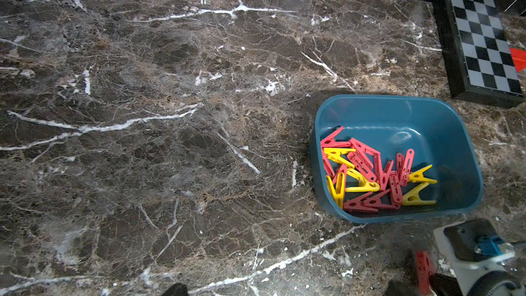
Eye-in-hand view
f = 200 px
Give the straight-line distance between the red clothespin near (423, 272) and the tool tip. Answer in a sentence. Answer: Right now, the red clothespin near (423, 272) is 11.5 in from the gripper tips.
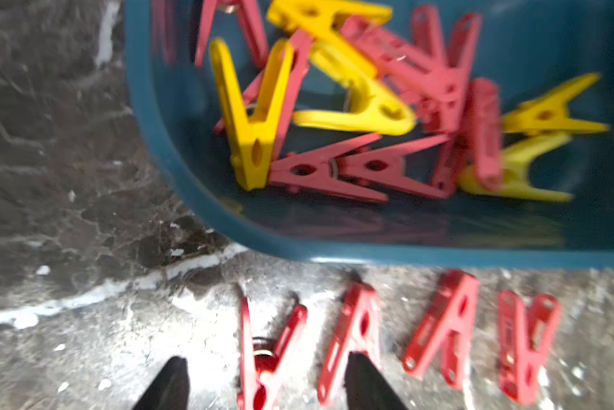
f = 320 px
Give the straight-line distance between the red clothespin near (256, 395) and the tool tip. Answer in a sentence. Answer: Right now, the red clothespin near (256, 395) is 2.5 in from the gripper tips.
